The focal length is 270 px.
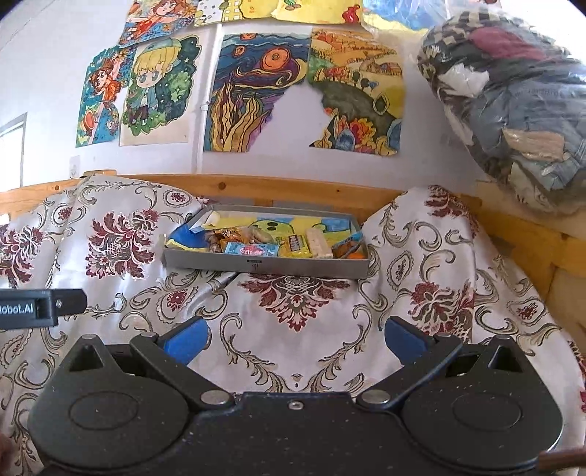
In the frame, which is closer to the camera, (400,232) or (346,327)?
(346,327)

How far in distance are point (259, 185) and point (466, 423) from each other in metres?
0.655

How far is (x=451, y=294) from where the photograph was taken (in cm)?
31.3

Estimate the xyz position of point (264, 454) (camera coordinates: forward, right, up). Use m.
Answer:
(0.040, -0.006, -0.037)

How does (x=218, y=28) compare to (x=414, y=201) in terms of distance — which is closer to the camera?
(x=414, y=201)

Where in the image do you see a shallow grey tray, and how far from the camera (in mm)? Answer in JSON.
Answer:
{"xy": [264, 264], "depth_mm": 436}

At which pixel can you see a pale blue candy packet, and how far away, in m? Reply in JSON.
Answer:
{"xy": [251, 250], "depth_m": 0.465}

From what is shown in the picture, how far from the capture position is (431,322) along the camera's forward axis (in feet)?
0.972

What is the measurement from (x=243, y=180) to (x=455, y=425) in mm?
667

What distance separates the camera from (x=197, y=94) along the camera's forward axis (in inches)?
25.73

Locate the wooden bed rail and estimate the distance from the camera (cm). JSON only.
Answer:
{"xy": [256, 189], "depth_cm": 65.5}

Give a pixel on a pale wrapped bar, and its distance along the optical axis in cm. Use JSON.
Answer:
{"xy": [316, 242], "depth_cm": 49.5}

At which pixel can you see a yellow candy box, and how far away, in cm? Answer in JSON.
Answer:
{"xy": [294, 245], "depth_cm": 48.0}

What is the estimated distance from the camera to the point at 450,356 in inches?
2.80

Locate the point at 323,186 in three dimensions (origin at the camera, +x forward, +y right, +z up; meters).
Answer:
(0.642, 0.065, 0.158)

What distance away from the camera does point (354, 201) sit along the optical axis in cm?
64.5

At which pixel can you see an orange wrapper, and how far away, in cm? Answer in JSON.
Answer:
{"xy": [346, 251], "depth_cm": 46.7}

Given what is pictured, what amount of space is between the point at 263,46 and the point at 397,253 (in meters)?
0.656

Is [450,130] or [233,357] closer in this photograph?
[233,357]

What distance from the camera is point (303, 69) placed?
2.042ft

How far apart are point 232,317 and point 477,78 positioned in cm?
58.5

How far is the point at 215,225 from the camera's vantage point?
617 millimetres

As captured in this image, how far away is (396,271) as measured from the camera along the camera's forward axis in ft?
1.431
